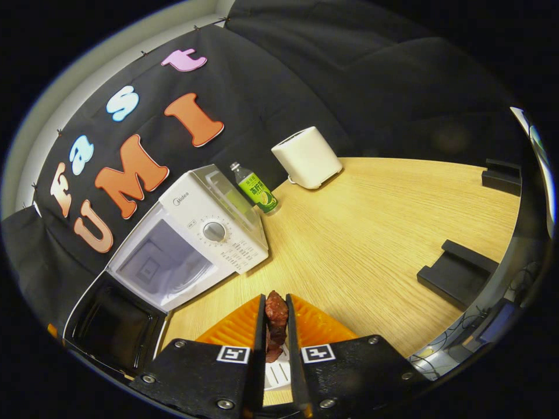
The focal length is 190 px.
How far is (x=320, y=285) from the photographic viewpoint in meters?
0.237

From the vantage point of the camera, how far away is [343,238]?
29.1 cm

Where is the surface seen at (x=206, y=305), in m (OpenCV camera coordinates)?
(-0.168, 0.252, 0.355)

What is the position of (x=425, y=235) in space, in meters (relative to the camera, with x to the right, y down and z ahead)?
(0.189, 0.037, 0.183)

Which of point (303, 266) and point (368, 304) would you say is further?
point (303, 266)

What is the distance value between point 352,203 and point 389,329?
273mm

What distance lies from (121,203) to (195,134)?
53.3cm

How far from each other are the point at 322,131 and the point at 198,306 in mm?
949

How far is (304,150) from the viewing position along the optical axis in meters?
0.450

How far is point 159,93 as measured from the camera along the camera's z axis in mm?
590

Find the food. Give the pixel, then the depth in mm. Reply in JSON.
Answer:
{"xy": [276, 317], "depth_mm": 102}

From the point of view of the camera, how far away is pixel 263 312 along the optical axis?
10.5 centimetres

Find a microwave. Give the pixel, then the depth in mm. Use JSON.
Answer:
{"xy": [191, 241], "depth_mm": 339}

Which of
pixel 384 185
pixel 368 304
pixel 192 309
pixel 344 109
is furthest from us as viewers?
pixel 344 109

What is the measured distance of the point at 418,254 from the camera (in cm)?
17.2

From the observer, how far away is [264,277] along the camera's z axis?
32.9 cm

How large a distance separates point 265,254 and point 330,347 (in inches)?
12.03

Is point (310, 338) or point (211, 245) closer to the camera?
point (310, 338)

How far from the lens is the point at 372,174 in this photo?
385 mm
